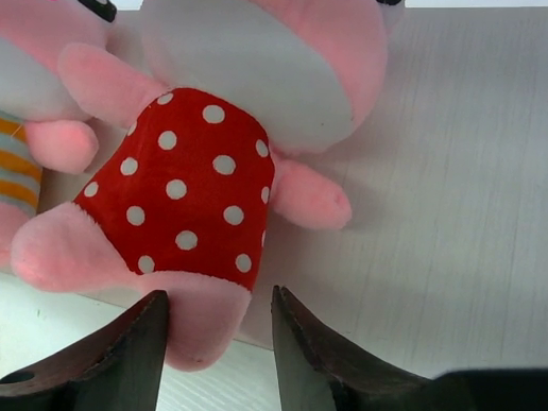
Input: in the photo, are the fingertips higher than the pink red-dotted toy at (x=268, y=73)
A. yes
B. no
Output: B
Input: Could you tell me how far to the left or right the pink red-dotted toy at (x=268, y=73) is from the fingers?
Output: Right 1.8 cm
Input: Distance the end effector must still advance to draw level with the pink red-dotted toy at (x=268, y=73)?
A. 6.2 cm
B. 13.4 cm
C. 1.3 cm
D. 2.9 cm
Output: A
